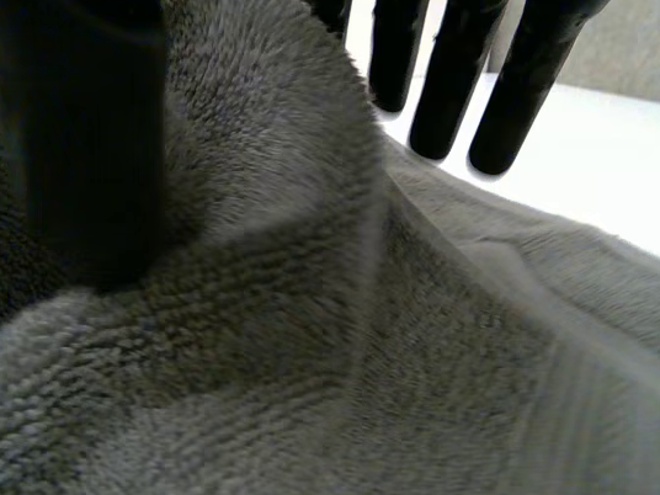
Say the depth of point column 637, row 20. Measure in inches. No need to be exact.
24 inches

Checking: how far is point column 602, row 106 from my camera right now, in inches? No need to be exact.
22 inches

What's the length of the vector from point column 605, row 111 to point column 586, row 112, in inches? No need to be exact.
1 inch

In this picture, how far from the camera is point column 586, row 112, in inches? No need to be exact.
21 inches

Which sits closer to the camera, point column 603, row 64 or point column 605, row 111, in this frame?
point column 605, row 111

Point column 602, row 106 and point column 638, row 44: distance, in inches? No need to be exact.
5 inches

